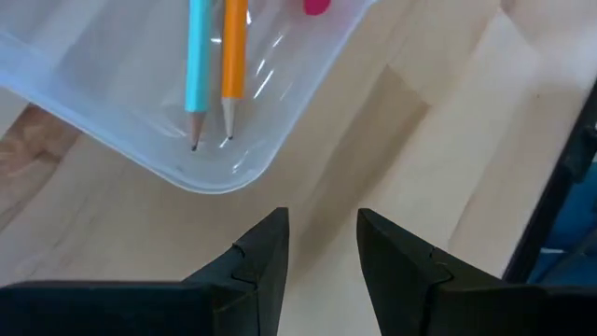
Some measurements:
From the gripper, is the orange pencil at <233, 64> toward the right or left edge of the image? left
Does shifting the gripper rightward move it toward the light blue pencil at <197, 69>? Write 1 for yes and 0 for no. 0
